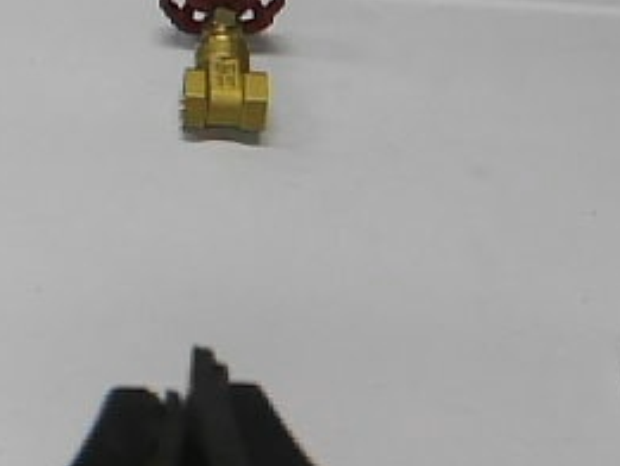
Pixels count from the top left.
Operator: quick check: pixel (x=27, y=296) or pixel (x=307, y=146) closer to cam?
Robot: pixel (x=27, y=296)
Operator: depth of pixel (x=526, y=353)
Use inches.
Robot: 16.7 in
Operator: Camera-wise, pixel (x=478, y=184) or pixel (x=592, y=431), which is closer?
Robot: pixel (x=592, y=431)
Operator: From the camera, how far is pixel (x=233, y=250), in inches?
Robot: 17.1 in
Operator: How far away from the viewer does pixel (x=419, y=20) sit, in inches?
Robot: 21.4 in
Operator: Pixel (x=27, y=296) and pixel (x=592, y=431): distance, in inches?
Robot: 7.8 in
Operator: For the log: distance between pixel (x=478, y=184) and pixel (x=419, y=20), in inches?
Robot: 4.1 in
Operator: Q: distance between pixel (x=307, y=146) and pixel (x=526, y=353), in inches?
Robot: 4.8 in
